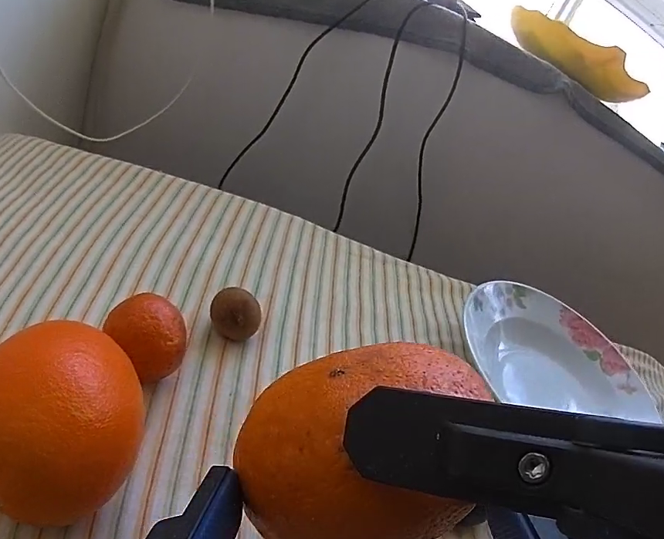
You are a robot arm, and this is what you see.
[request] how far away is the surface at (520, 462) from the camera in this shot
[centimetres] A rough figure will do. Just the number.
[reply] 6
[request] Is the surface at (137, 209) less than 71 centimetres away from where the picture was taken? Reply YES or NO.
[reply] YES
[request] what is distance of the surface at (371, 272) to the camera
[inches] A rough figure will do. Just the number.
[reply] 13
